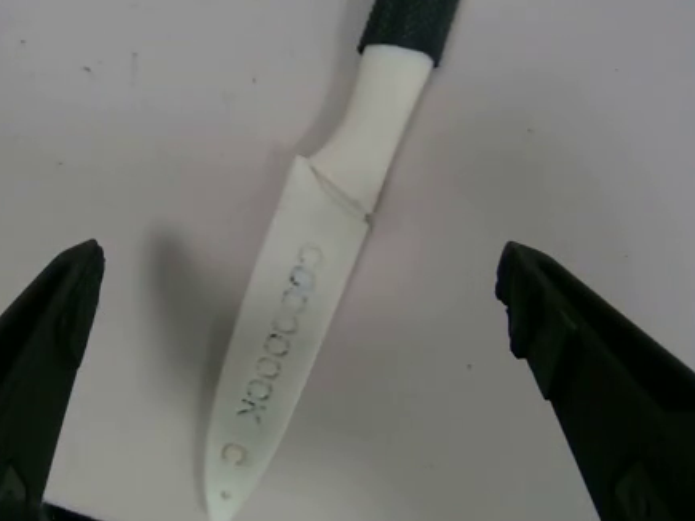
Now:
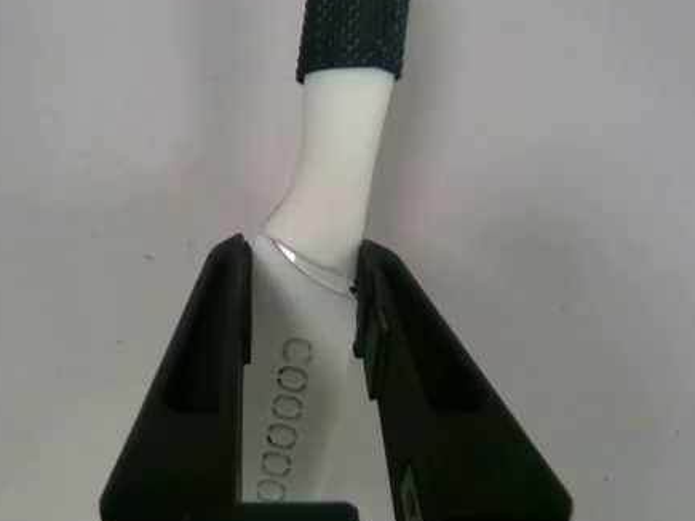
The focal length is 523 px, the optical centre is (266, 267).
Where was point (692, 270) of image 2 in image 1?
[648, 66]
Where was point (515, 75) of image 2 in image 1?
out of view
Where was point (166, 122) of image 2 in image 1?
out of view
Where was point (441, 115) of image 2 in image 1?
out of view
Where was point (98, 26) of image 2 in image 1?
out of view
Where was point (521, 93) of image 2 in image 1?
out of view
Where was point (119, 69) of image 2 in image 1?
out of view
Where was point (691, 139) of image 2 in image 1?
out of view
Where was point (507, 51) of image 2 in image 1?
out of view
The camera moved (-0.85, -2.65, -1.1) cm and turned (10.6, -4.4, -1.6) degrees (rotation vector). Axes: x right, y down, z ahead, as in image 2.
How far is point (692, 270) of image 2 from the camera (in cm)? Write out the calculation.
Match in image 1: (648, 66)
Lens distortion: too large to triangulate
Depth by eye ~ 14.9 cm
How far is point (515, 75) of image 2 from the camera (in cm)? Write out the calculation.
Match in image 1: out of view, so can't triangulate
Depth by eye ~ 15.3 cm
